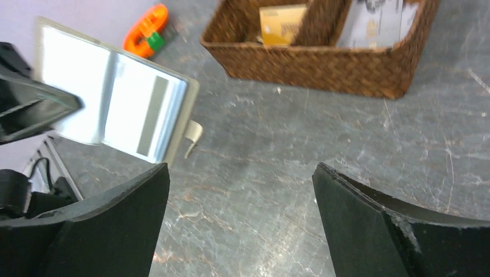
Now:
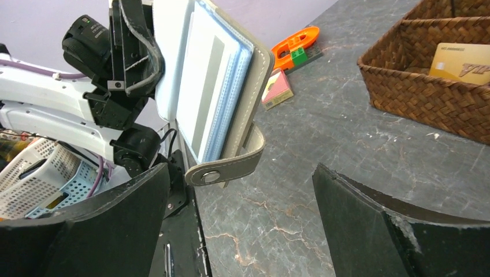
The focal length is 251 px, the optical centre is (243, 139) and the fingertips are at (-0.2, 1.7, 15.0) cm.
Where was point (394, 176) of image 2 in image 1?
[258, 134]
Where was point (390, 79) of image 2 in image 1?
[230, 53]
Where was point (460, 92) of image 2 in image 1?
[277, 54]
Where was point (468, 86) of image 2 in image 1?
[279, 49]
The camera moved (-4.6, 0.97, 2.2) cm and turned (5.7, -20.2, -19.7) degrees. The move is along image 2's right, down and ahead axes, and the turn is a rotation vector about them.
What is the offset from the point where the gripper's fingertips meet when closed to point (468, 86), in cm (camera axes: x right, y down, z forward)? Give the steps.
Same point in image 1: (279, 49)
Lens distortion: small
Without the rotation = (279, 49) rotated by (-5.7, 20.2, 19.7) degrees = (403, 101)
Parallax in x = 403 - 468 = -65 px
Pixels from centre = 403 - 243 = 160 px
Depth = (focal length * move right - pixels from centre * move ahead) / parallax = (251 * (-4.6) - 160 * 2.2) / (-65) = (-1154.6 - 352) / (-65) = -1506.6 / (-65) = 23.2 cm
Right of the camera ≈ 21.0 cm
Down from the camera ≈ -5.0 cm
From the fingertips = (right, down, depth) - fingertips = (21.0, -5.0, 23.2) - (-0.2, 1.7, 15.0) = (21.2, -6.7, 8.2) cm
Between the fingers? no
